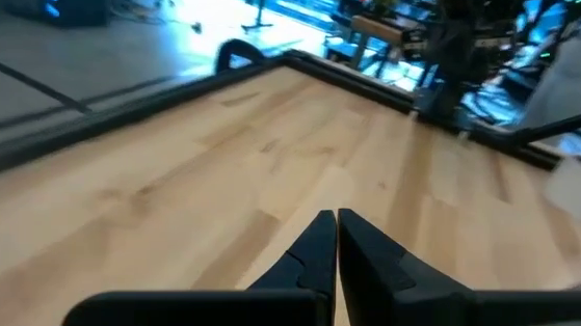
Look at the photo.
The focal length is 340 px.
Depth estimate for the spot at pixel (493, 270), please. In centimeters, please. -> 35.2 cm
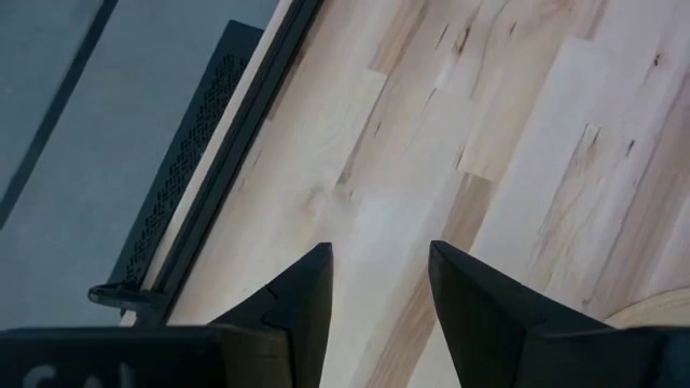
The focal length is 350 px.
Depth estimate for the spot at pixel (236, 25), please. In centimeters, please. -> 69.1 cm
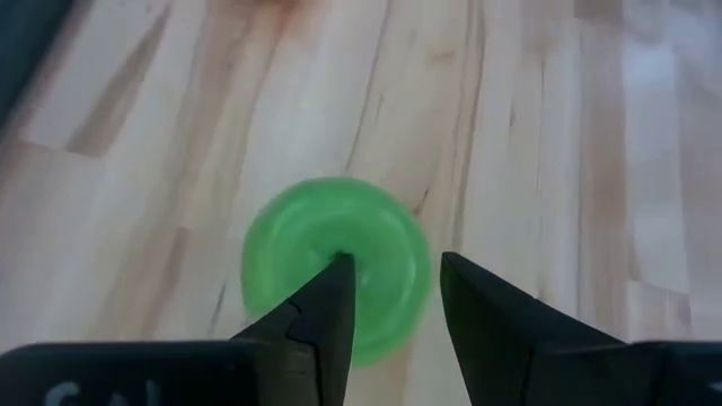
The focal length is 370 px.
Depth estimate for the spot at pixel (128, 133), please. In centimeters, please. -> 19.5 cm
